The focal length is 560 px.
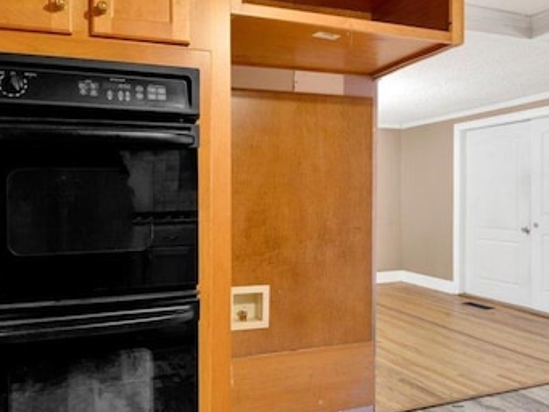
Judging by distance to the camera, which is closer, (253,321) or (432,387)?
(253,321)

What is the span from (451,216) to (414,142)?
1.24 meters

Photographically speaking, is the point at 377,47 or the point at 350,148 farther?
the point at 350,148

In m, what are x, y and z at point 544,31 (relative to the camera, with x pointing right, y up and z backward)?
(1.54, 0.99, -3.20)

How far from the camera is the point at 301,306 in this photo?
8.76 ft

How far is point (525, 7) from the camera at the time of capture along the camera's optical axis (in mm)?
3095

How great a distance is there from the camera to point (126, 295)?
1714mm

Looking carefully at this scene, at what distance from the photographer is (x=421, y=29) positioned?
2151 millimetres

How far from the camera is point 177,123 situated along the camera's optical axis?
5.82 ft

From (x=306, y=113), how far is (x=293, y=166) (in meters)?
0.27

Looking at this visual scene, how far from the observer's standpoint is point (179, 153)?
5.85ft

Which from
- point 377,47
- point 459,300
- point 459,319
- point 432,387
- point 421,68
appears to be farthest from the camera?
point 459,300

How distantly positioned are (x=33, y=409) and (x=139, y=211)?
25.7 inches

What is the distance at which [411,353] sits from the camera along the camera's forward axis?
4223 millimetres

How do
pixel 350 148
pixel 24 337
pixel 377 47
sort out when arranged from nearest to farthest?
pixel 24 337 → pixel 377 47 → pixel 350 148

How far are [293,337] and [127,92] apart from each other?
1455 mm

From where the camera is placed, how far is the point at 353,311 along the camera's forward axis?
277 cm

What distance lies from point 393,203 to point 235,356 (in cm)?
550

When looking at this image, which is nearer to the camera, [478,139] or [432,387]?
[432,387]

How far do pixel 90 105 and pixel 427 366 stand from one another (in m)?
3.11

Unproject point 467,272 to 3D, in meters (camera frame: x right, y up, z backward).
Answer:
(2.32, -0.81, -6.62)

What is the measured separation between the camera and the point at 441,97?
18.3ft

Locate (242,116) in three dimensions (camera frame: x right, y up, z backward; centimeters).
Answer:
(-15, 41, -259)
